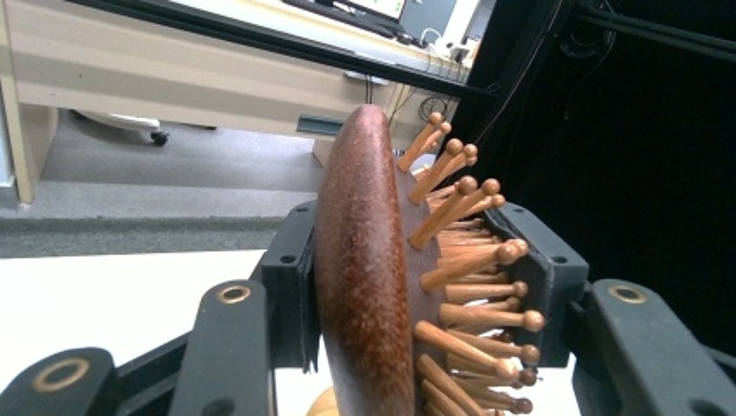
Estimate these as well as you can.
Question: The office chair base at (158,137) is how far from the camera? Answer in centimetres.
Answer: 164.5

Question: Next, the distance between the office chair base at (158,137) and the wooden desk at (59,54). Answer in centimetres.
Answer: 67.4

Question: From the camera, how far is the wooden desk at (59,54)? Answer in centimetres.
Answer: 98.7

